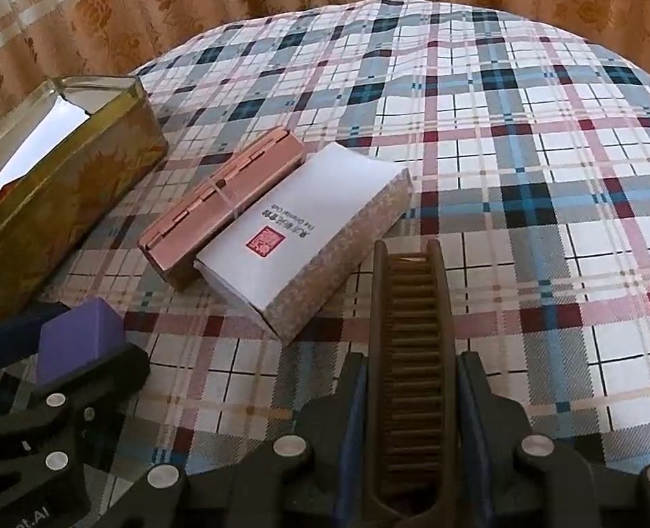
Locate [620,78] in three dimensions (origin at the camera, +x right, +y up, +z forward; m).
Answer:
(0.172, 0.114, 0.188)

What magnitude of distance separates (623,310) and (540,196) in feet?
0.204

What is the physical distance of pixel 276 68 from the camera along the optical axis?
30.1 centimetres

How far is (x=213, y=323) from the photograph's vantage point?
161mm

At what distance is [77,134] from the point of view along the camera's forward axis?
0.642 feet

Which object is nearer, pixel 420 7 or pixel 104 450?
pixel 104 450

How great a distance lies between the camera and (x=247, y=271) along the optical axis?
138 mm

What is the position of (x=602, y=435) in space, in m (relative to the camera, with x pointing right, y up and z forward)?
(0.075, -0.050, 0.092)

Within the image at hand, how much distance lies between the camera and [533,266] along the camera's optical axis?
0.136 meters

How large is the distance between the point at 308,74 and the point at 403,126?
10.9cm

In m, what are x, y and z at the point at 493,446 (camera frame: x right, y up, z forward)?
(0.032, -0.037, 0.073)

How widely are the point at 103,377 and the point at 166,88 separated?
0.282 m

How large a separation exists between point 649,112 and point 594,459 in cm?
18.6

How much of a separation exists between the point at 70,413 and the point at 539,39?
330 millimetres

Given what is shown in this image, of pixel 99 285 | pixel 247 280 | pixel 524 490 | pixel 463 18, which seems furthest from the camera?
pixel 463 18

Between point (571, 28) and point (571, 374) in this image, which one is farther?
point (571, 28)

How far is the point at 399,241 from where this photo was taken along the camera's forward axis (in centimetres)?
16.2

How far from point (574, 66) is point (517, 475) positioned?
24.5cm

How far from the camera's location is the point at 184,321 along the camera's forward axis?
166 mm

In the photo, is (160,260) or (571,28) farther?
(571,28)

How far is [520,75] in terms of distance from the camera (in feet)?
0.701

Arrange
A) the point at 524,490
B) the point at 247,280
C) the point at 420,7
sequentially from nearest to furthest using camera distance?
the point at 524,490, the point at 247,280, the point at 420,7

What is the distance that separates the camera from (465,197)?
0.167m
